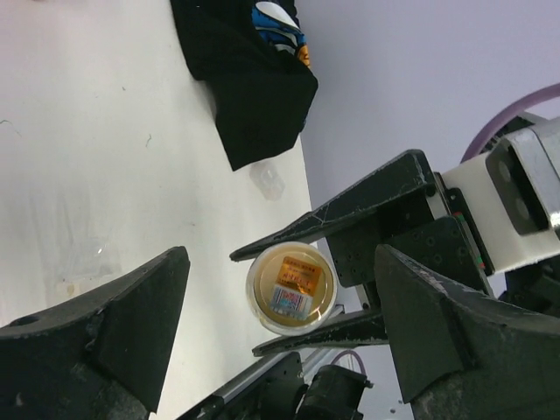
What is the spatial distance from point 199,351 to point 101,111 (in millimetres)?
285

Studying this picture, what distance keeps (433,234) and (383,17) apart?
624 mm

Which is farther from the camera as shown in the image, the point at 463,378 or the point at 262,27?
the point at 262,27

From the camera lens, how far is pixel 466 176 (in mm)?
177

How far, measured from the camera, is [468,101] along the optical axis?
23.32 inches

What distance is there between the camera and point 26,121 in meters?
0.284

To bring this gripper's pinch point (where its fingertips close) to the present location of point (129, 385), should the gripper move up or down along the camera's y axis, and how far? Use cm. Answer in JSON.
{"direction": "down", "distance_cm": 2.9}

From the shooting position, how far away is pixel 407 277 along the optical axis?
0.358 feet

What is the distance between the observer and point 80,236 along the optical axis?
30.7cm

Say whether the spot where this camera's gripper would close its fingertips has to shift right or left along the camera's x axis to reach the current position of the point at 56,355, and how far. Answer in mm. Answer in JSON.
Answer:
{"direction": "left", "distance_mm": 40}

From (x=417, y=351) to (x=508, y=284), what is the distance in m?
0.175

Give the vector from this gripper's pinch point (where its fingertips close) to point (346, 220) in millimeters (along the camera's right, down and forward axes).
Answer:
(38, -13, 46)

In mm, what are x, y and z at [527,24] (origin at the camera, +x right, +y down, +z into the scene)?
(387, -295, 541)

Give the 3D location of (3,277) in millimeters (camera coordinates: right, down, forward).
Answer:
(-214, 52, 256)

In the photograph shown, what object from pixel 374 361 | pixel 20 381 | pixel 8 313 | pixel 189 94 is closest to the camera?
pixel 20 381

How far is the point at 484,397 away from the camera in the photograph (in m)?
0.070

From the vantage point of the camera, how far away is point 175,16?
1.453ft

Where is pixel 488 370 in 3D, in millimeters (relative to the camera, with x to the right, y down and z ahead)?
(40, 32, 67)

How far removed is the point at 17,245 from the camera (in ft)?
0.874

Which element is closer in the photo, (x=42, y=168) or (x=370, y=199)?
(x=370, y=199)

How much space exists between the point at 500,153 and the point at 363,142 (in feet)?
1.854

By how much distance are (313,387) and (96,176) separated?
0.343 m

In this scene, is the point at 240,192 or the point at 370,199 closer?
the point at 370,199

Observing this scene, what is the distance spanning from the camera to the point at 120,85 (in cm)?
36.4

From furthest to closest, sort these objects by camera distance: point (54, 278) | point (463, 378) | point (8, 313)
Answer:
point (54, 278) → point (8, 313) → point (463, 378)

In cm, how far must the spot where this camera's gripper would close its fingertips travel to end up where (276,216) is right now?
43.1

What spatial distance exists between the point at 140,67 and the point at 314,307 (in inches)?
14.31
